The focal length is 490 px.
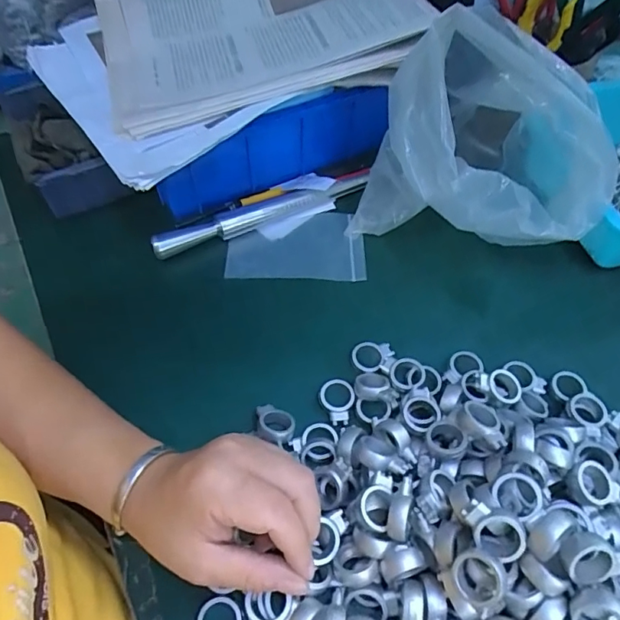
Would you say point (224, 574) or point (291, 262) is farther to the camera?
point (291, 262)

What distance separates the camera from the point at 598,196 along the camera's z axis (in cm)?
36.0

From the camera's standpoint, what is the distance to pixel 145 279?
1.576 ft

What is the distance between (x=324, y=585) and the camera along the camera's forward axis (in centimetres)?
28.1

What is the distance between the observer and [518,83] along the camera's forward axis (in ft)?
1.184

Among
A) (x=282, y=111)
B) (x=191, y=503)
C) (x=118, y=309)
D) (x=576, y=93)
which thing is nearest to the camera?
(x=191, y=503)

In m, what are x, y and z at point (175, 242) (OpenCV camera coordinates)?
(-0.120, -0.061, 0.438)

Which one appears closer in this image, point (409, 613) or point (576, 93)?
point (409, 613)

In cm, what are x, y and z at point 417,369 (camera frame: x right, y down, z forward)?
(8.1, 4.5, 37.1)

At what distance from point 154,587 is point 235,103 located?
362 millimetres

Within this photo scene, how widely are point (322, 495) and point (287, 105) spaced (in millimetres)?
314

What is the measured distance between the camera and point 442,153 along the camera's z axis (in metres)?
0.329

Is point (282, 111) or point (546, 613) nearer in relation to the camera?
point (546, 613)

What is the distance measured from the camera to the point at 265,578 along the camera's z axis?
25.2 cm

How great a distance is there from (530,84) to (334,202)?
0.636 feet

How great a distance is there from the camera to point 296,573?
0.826 feet

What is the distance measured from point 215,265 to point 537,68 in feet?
0.978

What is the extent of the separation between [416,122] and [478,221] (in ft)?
0.280

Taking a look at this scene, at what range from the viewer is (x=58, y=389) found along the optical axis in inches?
12.53

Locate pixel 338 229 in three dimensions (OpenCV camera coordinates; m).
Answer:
(0.027, -0.076, 0.460)

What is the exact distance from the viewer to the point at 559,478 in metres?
0.315

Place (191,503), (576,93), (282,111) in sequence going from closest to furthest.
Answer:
(191,503) < (576,93) < (282,111)
